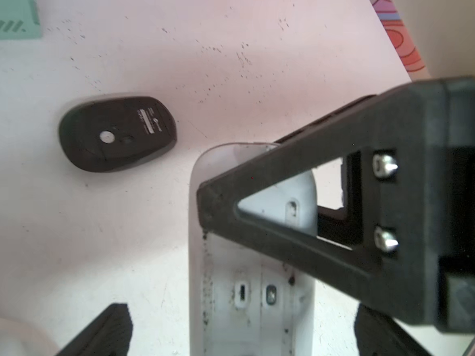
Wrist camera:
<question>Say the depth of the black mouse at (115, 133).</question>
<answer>About 8.8 in.</answer>
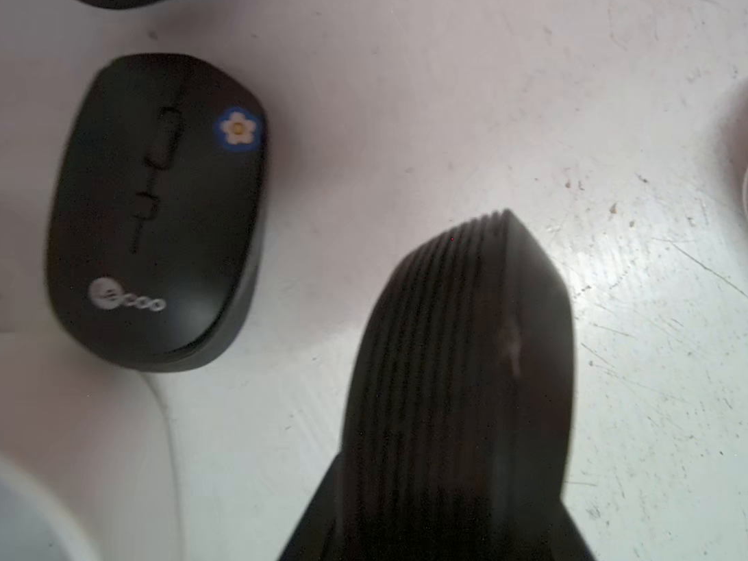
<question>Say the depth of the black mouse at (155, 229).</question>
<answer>About 5.3 in.</answer>
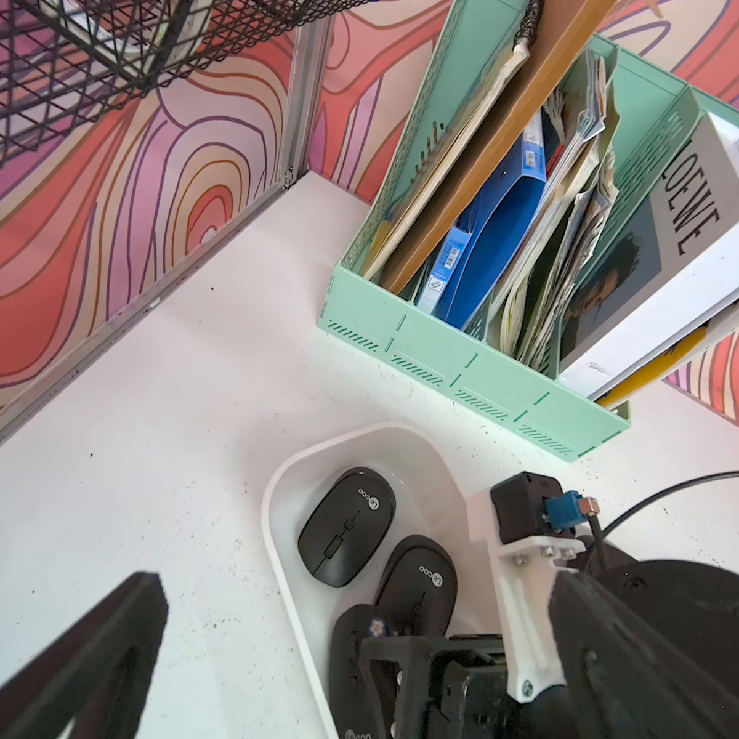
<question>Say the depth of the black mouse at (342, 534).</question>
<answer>About 12.9 in.</answer>
